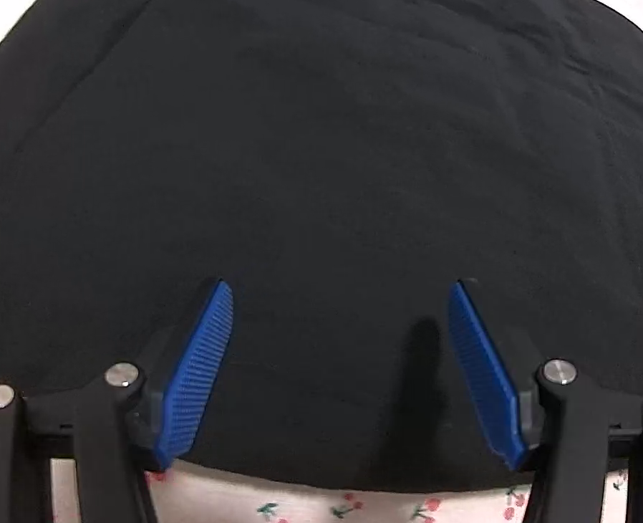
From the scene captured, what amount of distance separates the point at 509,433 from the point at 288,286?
0.297 feet

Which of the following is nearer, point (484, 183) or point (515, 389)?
point (515, 389)

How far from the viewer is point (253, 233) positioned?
15.0 centimetres

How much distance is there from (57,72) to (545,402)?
196 millimetres

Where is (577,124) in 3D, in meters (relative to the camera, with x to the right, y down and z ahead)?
(0.141, -0.070, 0.204)

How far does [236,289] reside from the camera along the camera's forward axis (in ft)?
0.468

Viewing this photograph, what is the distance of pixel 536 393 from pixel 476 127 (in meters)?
0.144

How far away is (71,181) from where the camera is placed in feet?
0.450

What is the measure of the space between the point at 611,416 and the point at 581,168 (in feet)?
0.538

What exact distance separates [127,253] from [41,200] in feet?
0.127

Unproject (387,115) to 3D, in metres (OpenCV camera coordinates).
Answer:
(0.028, -0.061, 0.177)

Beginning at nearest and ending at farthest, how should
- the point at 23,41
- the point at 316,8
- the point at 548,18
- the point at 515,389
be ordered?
the point at 515,389, the point at 23,41, the point at 316,8, the point at 548,18

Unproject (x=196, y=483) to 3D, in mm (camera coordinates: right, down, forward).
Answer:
(-48, 88, 151)

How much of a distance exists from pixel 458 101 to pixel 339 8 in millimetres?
77

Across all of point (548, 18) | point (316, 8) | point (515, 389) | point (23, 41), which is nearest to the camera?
point (515, 389)

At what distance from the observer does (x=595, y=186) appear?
19.0 cm

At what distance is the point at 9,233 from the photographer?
0.126 meters

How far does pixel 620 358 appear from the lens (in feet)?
0.530

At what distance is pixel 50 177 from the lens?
0.135 m

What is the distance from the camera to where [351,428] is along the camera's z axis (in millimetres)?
139

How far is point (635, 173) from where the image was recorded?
204 mm
